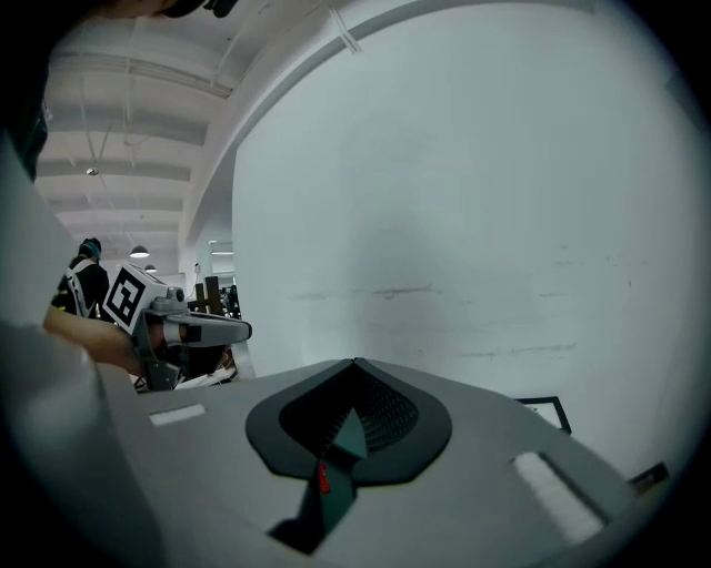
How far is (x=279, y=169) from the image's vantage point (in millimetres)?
610

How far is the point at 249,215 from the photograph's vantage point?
2.545 ft

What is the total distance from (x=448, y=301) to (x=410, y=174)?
30.0cm

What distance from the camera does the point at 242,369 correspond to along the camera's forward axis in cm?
201.3

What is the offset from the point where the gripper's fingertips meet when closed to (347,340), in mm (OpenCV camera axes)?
(-21, 125, 376)

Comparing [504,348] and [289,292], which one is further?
[289,292]

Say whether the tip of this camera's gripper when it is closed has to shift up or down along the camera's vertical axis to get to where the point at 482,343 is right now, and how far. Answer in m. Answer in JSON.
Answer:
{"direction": "down", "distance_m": 0.080}

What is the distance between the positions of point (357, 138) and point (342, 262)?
374 mm

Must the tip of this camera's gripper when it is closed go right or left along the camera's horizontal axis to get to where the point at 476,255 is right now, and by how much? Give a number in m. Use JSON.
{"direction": "right", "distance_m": 0.246}

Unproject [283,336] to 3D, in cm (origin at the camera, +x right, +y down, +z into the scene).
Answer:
(-31.2, 24.3, 66.9)

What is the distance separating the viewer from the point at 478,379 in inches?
11.69

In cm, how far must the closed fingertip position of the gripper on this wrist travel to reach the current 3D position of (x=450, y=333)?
31.4

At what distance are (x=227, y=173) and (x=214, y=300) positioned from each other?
5.427 feet

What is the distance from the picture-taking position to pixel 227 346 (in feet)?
0.60

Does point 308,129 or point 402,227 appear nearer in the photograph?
point 402,227

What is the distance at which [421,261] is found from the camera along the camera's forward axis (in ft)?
1.16

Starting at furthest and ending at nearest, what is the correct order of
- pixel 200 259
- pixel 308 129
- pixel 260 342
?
1. pixel 200 259
2. pixel 260 342
3. pixel 308 129

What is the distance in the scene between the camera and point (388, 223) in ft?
1.27

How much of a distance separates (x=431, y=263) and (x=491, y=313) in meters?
0.16

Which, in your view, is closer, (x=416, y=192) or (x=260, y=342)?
(x=416, y=192)

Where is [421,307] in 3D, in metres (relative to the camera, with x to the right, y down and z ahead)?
(0.147, 0.062, 0.362)

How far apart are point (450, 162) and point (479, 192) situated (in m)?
0.09

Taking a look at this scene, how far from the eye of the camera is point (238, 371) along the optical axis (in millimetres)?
1972

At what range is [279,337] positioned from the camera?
0.69 metres

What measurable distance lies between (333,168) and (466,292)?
1.626 feet

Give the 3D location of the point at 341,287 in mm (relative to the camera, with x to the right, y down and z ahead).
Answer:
(-42, 21, 477)

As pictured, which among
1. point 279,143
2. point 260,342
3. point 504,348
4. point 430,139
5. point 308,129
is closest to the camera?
point 504,348
